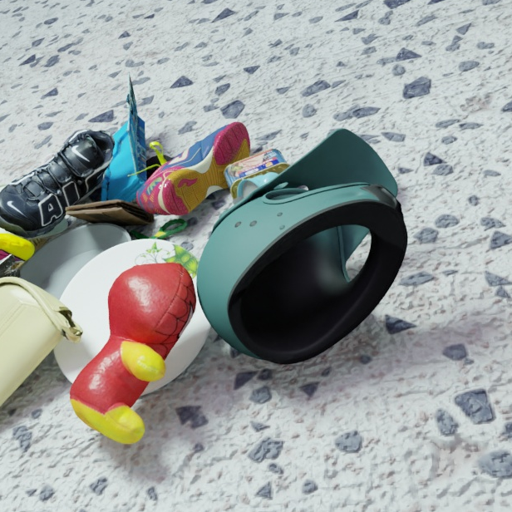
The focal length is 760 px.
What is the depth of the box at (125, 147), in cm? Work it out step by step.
Edge pixels: (130, 80), (101, 200)
True size ≈ 21.3 cm
Apparent size = sqrt((130 - 101)^2 + (200 - 80)^2) = 123 px
Depth = focal length * true size / apparent size = 760 * 21.3 / 123 = 131.6 cm
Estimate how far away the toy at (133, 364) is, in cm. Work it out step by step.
Edge pixels: (170, 262), (99, 433)
True size ≈ 21.3 cm
Apparent size = sqrt((170 - 99)^2 + (433 - 262)^2) = 185 px
Depth = focal length * true size / apparent size = 760 * 21.3 / 185 = 87.5 cm
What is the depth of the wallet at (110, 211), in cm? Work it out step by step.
Edge pixels: (66, 209), (153, 218)
True size ≈ 13.7 cm
Apparent size = sqrt((153 - 66)^2 + (218 - 209)^2) = 87 px
Depth = focal length * true size / apparent size = 760 * 13.7 / 87 = 119.7 cm
